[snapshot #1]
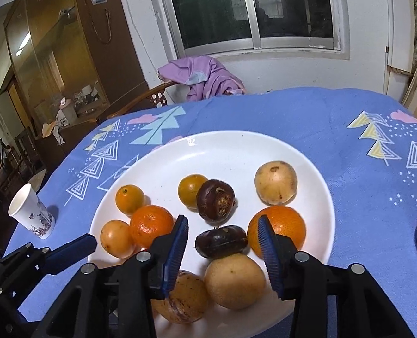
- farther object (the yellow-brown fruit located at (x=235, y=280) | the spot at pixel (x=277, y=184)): spot at pixel (x=277, y=184)
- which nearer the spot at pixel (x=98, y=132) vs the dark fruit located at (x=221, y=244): dark fruit located at (x=221, y=244)
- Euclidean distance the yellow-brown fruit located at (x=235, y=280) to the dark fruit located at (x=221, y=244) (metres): 0.029
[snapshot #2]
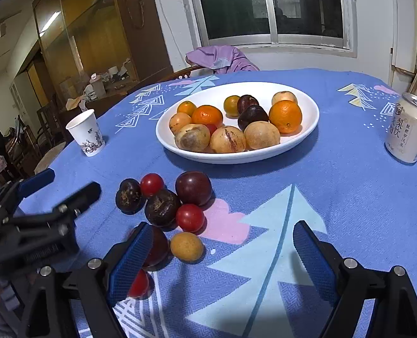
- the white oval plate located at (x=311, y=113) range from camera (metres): 0.255
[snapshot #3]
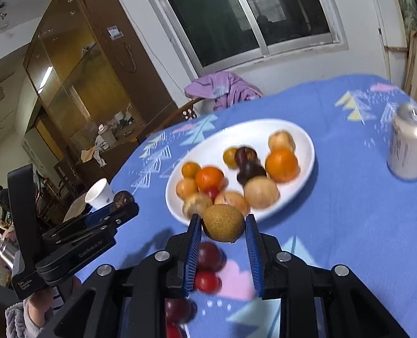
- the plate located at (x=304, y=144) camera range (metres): 0.277
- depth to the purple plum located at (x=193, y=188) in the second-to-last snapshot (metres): 0.191
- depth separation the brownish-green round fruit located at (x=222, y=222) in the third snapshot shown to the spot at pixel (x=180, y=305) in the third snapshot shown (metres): 0.044
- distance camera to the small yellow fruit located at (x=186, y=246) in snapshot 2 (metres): 0.152
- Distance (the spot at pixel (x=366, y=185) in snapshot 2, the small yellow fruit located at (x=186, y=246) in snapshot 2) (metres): 0.207
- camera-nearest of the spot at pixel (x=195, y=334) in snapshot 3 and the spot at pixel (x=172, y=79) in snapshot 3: spot at pixel (x=195, y=334) in snapshot 3
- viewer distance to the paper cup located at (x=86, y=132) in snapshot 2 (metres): 0.333
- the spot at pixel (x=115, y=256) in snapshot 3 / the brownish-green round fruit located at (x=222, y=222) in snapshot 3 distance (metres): 0.302
